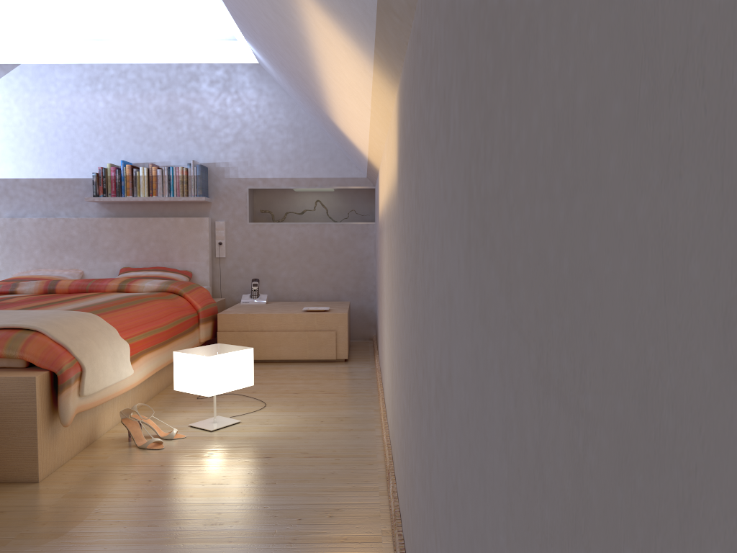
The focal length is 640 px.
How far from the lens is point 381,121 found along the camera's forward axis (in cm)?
247

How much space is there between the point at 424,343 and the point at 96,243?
4537 mm

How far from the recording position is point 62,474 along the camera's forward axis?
2.21 m

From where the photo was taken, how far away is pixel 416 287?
122 centimetres

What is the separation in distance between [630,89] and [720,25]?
0.20ft

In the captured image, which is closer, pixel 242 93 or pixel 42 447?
pixel 42 447

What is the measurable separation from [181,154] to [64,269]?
128 cm

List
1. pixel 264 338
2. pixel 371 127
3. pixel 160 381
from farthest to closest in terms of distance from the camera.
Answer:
pixel 264 338
pixel 160 381
pixel 371 127

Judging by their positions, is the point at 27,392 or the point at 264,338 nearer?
the point at 27,392

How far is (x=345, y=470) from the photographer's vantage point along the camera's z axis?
7.33ft

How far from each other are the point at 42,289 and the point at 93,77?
1.96 meters

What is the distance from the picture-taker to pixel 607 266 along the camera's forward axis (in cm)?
26

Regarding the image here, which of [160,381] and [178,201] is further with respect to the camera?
[178,201]

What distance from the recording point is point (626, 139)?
245mm

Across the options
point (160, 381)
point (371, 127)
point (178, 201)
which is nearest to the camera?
point (371, 127)

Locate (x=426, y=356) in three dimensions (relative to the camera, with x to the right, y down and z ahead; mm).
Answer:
(93, 128, 1027)

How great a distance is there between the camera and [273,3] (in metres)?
2.41

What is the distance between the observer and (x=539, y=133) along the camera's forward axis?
0.37 m

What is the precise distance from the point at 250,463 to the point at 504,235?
2052 millimetres

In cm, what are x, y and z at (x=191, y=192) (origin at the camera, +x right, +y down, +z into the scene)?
(-137, -65, 491)

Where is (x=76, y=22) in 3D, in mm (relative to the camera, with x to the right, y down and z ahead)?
(-2104, -1829, 4600)

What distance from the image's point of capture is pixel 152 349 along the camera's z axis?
308 centimetres

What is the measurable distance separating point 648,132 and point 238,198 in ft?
16.5
